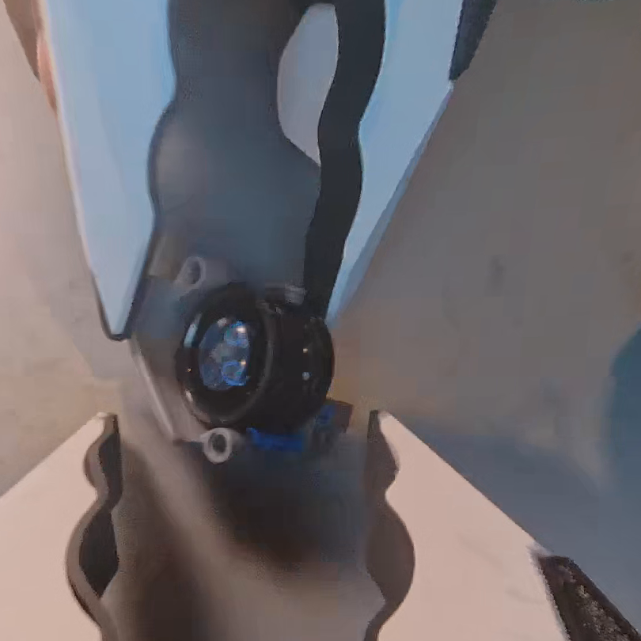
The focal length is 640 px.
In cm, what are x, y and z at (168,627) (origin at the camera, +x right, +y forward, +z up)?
(-3.4, 13.0, -7.0)

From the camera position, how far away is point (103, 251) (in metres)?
0.14

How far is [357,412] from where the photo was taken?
16.8 cm

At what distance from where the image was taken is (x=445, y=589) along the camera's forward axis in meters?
0.08

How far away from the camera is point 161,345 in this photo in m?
0.15

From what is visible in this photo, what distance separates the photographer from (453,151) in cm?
21.9

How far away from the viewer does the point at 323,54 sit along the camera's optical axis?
0.571 ft

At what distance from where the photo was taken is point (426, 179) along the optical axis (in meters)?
0.21

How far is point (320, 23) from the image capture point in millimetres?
173

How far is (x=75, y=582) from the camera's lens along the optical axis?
7.9 centimetres
